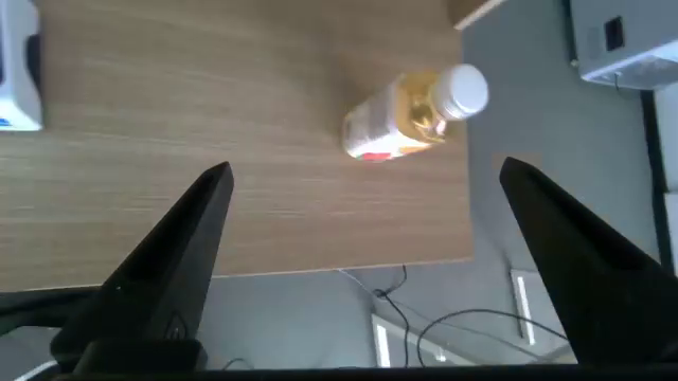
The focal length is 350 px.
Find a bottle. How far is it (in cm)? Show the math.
Location: (394, 127)
Edge pixels: (402, 75), (426, 148)
Apparent size = sqrt((426 - 402)^2 + (148 - 75)^2) = 77 px
Actual size: about 6.9 cm
Depth = focal length * actual size / apparent size = 350 * 6.9 / 77 = 31.4 cm
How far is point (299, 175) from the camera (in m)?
0.389
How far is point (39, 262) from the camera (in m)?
0.285
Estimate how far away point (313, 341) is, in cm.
112.9
